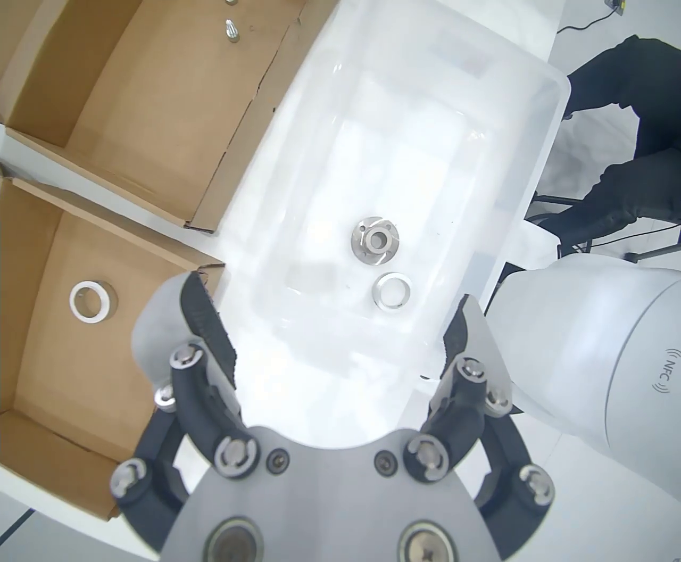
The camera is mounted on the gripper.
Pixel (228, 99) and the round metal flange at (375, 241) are 23 centimeters apart.
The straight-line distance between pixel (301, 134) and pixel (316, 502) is 32 centimeters.
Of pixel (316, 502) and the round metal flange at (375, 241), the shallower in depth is pixel (316, 502).
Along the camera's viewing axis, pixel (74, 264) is 28 centimeters out.
